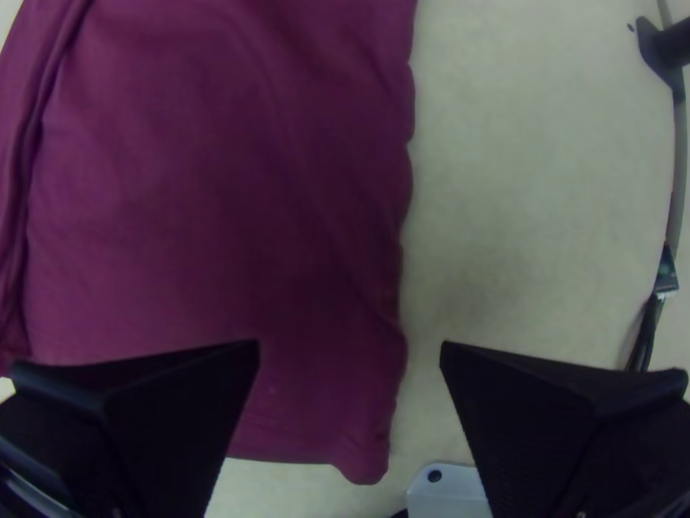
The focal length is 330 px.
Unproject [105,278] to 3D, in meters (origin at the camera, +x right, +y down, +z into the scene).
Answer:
(-0.121, 0.009, 0.136)

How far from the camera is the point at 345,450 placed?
141 millimetres

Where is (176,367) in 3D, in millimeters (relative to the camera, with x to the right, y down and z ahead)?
(-36, 23, 61)

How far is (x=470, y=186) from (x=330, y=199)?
0.06 m

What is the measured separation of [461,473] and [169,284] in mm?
174

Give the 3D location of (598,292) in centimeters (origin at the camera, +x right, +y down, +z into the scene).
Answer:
(12.8, 1.6, 13.1)

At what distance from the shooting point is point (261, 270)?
13.3 cm

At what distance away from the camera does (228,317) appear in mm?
136

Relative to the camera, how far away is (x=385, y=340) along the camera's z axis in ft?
0.44

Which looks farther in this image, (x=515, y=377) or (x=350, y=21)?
(x=350, y=21)

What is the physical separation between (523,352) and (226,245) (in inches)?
5.60

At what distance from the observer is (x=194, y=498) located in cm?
6.2

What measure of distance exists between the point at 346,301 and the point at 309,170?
5.5 cm

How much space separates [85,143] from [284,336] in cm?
14.6

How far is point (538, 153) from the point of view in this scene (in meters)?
0.12

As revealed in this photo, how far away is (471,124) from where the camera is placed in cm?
12.5

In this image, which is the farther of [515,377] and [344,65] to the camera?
[344,65]

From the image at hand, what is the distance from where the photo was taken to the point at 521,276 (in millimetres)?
131

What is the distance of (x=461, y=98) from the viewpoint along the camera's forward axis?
0.12 meters

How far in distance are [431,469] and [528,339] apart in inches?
3.24
